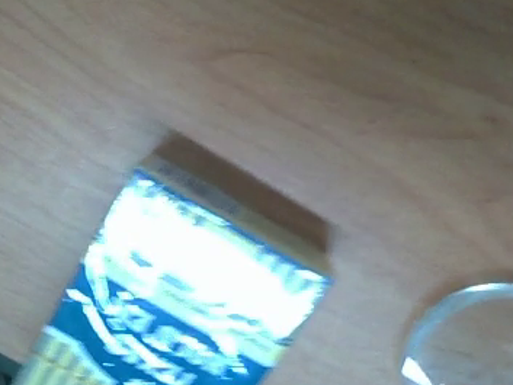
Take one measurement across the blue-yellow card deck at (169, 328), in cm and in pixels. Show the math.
Real size ≈ 6.3 cm
Endpoints: (76, 275), (260, 379)
Size in the image = sqrt((260 - 76)^2 + (379 - 275)^2) = 211 px
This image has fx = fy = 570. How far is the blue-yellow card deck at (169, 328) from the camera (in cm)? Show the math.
Distance from the camera = focal length * real size / size in the image = 570 * 6.3 / 211 = 17.0 cm
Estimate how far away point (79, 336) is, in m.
0.17
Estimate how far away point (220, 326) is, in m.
0.17
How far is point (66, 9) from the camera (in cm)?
16.9
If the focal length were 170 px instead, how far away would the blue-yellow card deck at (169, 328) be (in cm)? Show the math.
Distance from the camera = focal length * real size / size in the image = 170 * 6.3 / 211 = 5.1 cm
